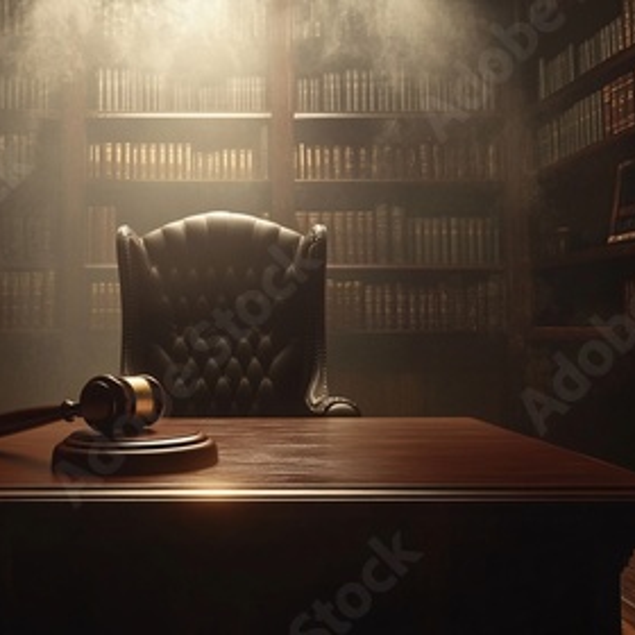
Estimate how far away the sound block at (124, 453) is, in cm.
87.3
